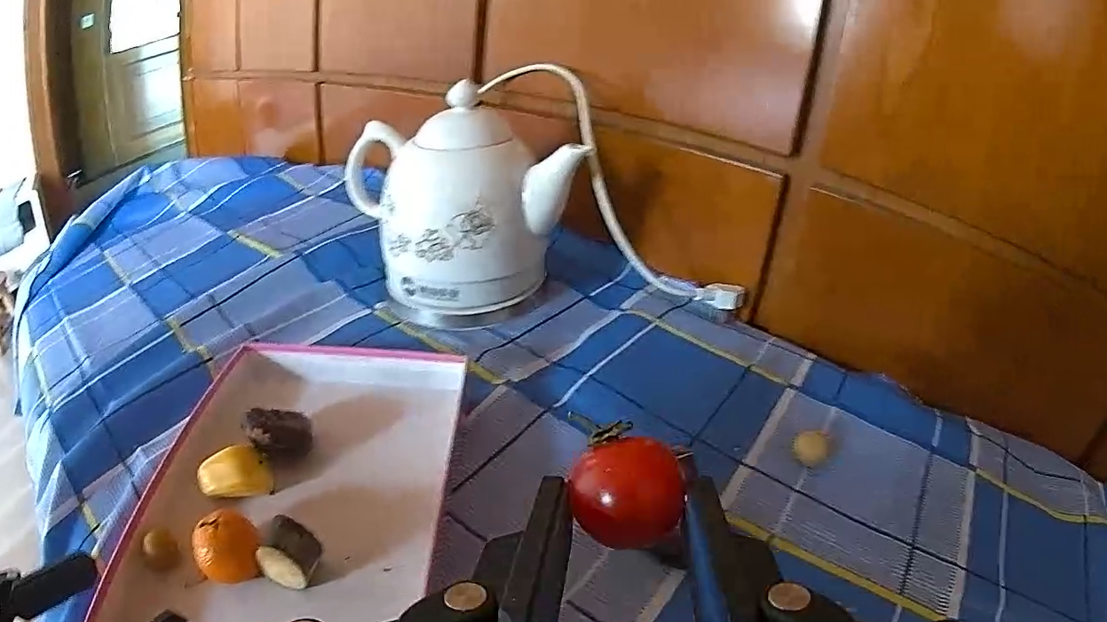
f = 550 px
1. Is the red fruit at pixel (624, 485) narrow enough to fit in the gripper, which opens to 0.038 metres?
yes
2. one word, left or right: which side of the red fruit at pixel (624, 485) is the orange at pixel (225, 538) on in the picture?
left
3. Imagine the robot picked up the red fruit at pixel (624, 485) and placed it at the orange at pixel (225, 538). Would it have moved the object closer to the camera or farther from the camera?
farther
